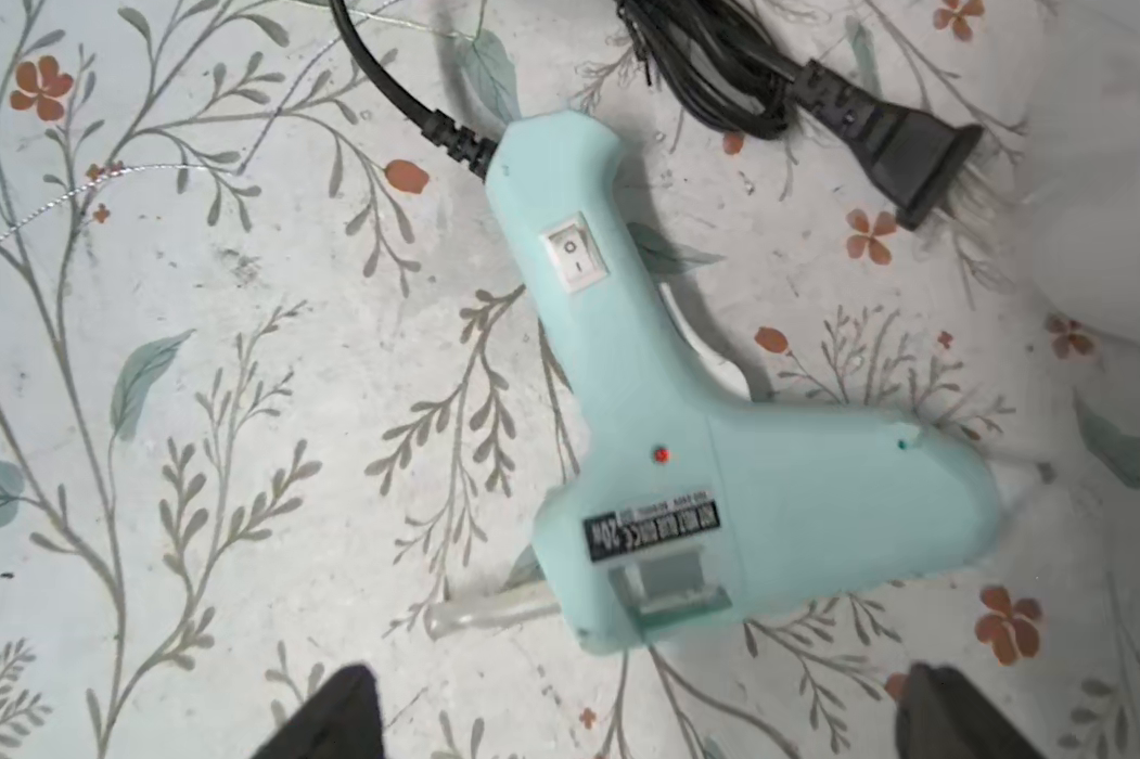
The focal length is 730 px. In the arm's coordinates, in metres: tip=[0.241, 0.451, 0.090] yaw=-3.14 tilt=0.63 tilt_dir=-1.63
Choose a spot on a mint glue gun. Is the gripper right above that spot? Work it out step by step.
Mint glue gun: at (739, 507)
Going straight down, the gripper lands at: (645, 600)
Error right in the image ~ 0.019 m
Error up in the image ~ 0.018 m
Image right, in the arm's axes = (cos(yaw), sin(yaw)) = (cos(-3.14), sin(-3.14)) = (-1.000, -0.002)
Image up, in the arm's axes = (-sin(yaw), cos(yaw)) = (0.002, -1.000)
Move = error right * image right + error up * image up = 0.019 * (-1.000, -0.002) + 0.018 * (0.002, -1.000) = (-0.019, -0.018) m
Target = tip + move = (0.241, 0.451) + (-0.019, -0.018) = (0.222, 0.433) m
Length of the move = sqrt((-0.019)**2 + (-0.018)**2) = 0.026 m
Lined up (within 0.02 m)? 0.026 >= 0.02, so no
